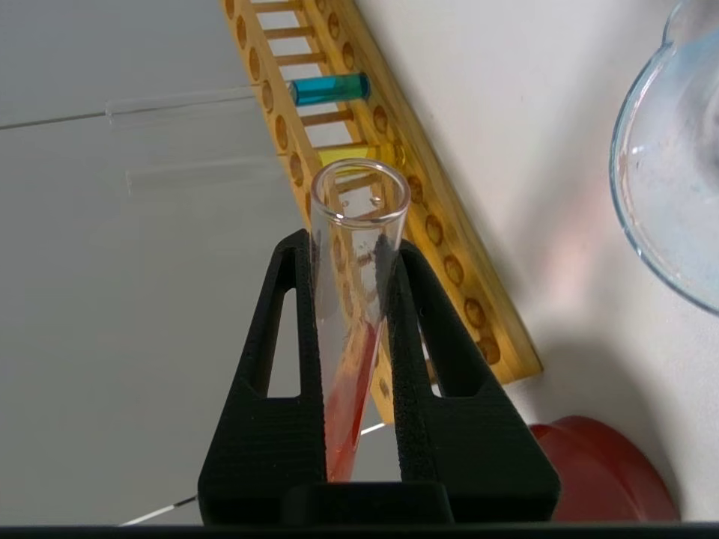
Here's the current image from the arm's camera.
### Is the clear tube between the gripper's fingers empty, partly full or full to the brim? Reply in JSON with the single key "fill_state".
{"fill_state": "partly full"}

### What's the camera-distance offset of the spot at (78,286) beyond the spot at (628,439), in cm?
18.2

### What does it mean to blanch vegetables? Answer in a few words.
Boil briefly, then cool quickly

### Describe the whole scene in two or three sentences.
A black gripper is above a pale surface where a wooden rack holds tubes with blue and yellow contents. A clear glass dish is on the right, and a rounded red object is near the bottom. The background on the left is plain grey.

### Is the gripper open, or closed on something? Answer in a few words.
Closed on a tube

### Order the spot at (25,394) and the tube at (357,299) by distance to the camera: which is closest?
tube at (357,299)

